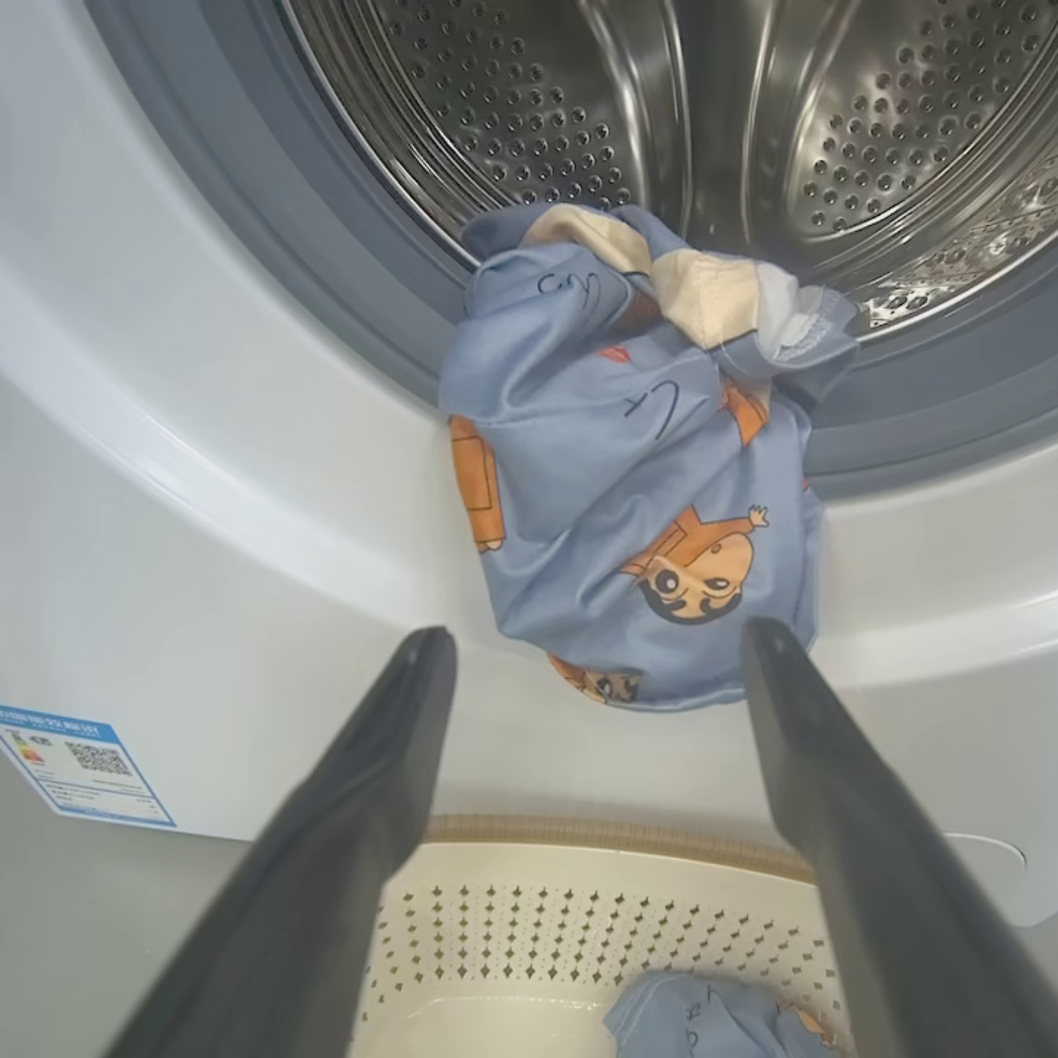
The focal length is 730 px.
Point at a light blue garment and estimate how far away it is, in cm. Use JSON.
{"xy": [681, 1016], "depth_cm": 34.0}
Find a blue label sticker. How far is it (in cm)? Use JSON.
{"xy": [66, 751], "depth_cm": 32.4}
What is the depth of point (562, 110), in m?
0.43
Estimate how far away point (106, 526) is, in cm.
23.1
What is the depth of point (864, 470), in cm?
23.0
